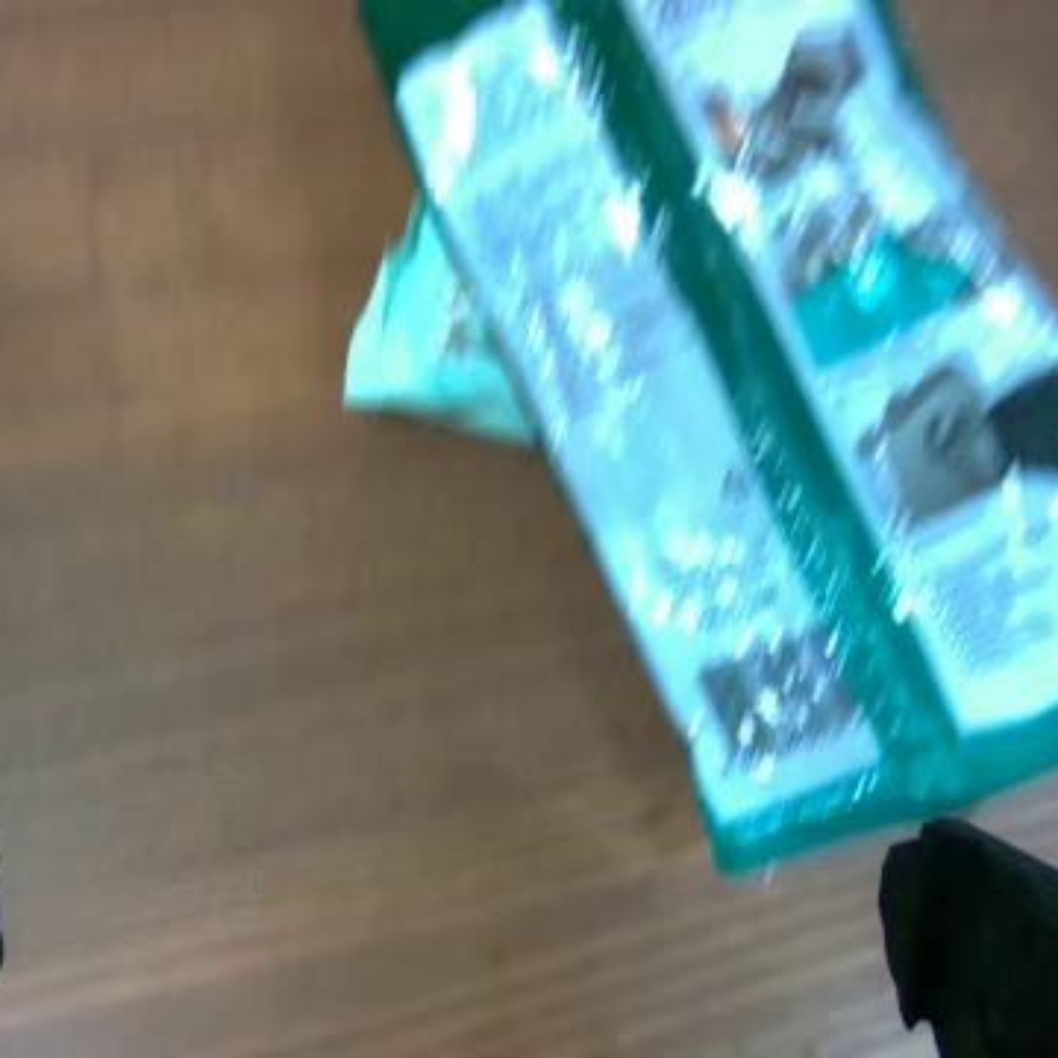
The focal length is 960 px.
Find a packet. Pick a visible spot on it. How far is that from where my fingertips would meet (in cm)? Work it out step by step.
Where the fingertips would meet: pixel (447, 868), depth ≈ 9.5 cm
Packet: pixel (912, 615), depth ≈ 24.1 cm
Ahead = object depth - fingertip depth = 24.1 - 9.5 = 14.6 cm
Right of the fingertips ≈ 11.6 cm
Down from the fingertips ≈ -1.2 cm
Distance = √(ahead² + right² + down²) = √(14.6² + 11.6² + (-1.2)²) = 18.7 cm
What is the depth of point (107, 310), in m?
0.294
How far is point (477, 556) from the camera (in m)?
0.299
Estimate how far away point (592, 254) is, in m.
0.254
